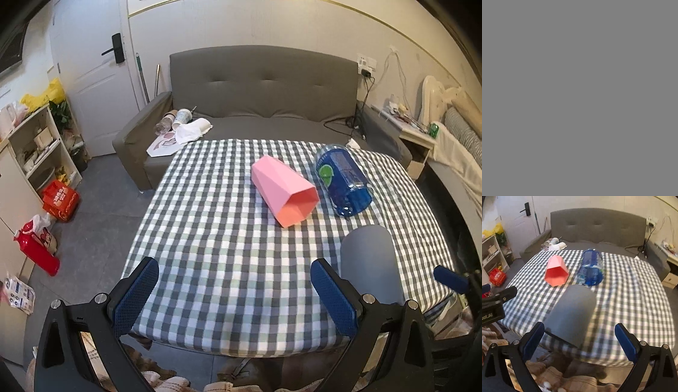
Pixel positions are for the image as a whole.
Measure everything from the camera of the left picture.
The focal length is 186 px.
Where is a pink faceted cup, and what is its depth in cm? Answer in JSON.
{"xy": [285, 194], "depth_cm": 20.8}
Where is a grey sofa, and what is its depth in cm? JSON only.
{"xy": [259, 99], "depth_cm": 93.7}
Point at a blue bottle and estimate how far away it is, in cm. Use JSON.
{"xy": [343, 184], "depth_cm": 21.6}
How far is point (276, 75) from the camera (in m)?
0.835
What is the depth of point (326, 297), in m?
0.082
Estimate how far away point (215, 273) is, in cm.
20.5
